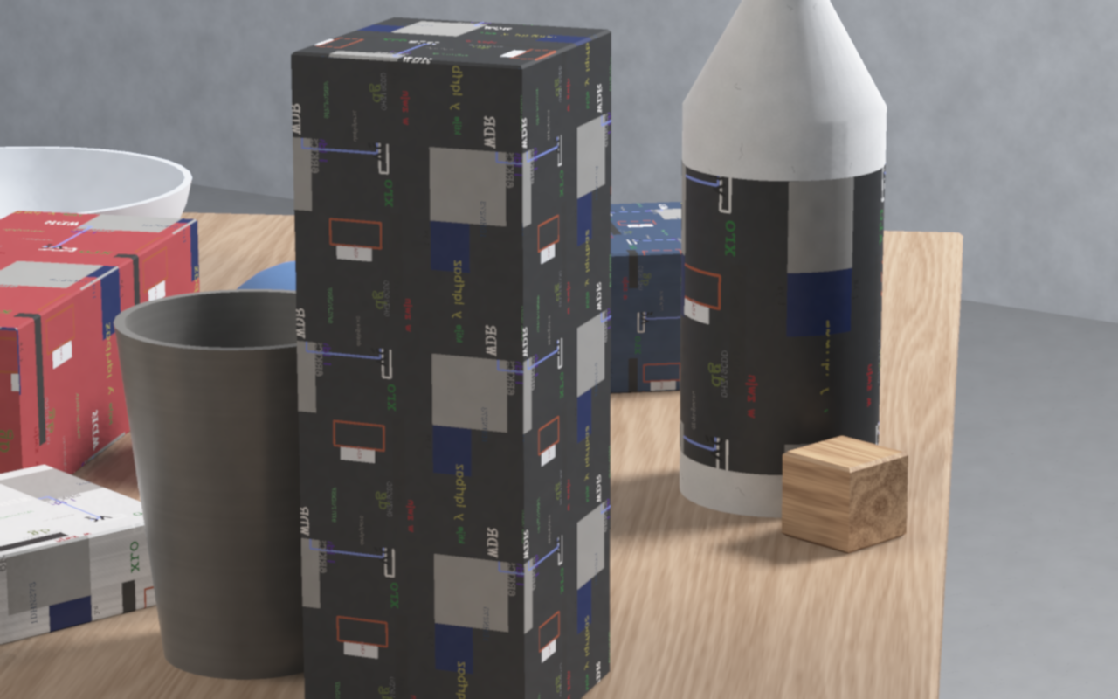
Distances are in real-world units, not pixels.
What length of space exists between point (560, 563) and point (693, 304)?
22.0cm

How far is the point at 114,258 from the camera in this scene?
1.23 meters

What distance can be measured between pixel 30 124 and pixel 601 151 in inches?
176.23

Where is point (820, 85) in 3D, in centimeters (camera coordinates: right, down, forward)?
(8.7, -8.8, 109.9)

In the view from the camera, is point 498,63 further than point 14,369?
No

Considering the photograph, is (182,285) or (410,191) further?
(182,285)

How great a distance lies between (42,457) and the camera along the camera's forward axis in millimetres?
1149

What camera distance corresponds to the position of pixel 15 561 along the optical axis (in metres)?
1.00

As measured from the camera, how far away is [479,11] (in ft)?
15.56

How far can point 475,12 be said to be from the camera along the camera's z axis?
15.569ft

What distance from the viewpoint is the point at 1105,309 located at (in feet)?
13.95

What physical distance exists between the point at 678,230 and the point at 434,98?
444mm

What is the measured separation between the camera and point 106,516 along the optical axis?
3.392 ft

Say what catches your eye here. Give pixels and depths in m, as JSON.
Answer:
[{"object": "cup", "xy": [219, 475], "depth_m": 0.950}]

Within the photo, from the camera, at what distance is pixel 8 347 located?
1.12 metres

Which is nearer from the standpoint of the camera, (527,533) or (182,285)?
(527,533)

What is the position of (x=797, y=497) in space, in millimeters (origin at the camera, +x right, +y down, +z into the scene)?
(80, 49, 1099)

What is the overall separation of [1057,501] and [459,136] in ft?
8.76
